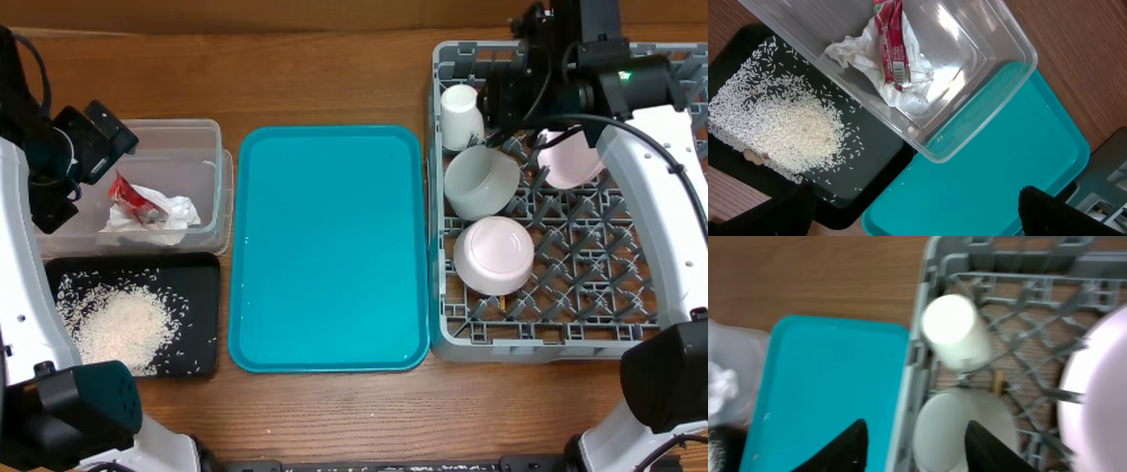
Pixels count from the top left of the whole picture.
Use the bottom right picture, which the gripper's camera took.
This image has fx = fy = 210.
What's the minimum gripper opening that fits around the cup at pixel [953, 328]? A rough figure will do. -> 0.06 m
